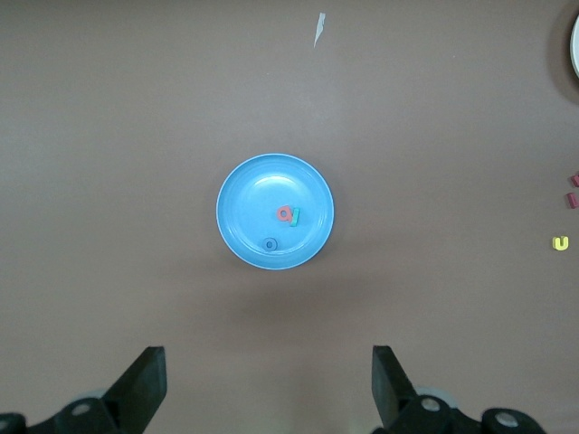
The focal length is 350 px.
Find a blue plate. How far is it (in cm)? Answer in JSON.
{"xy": [274, 201], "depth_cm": 60.7}
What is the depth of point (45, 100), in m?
0.584
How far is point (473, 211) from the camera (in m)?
0.614
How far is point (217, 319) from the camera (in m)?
0.644
